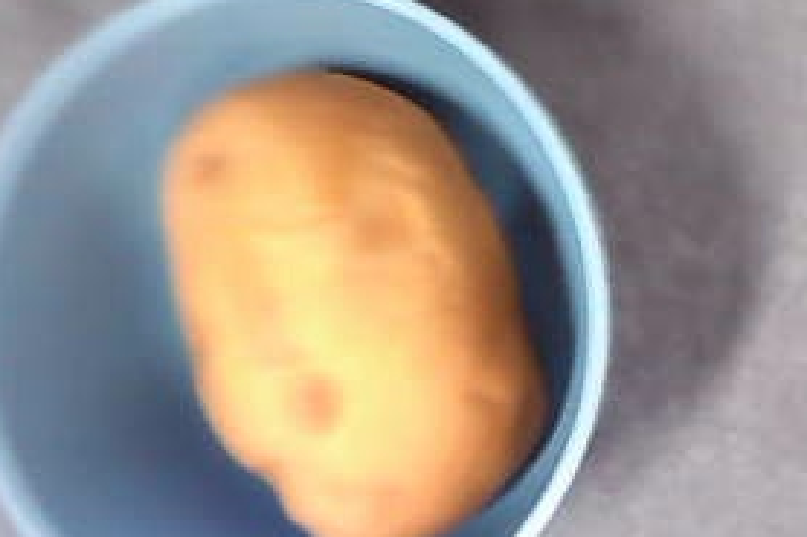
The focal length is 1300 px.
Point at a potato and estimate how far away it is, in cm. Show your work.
Location: (343, 274)
Endpoints: (193, 353), (513, 266)
Size in the image = sqrt((513 - 193)^2 + (353 - 266)^2) = 332 px
Physical size: about 6.1 cm
Depth = focal length * physical size / size in the image = 1300 * 6.1 / 332 = 23.9 cm
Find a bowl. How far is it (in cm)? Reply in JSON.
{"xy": [105, 462], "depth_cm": 26.2}
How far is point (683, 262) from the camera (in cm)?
27.4
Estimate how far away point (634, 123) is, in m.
0.275
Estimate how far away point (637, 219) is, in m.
0.276
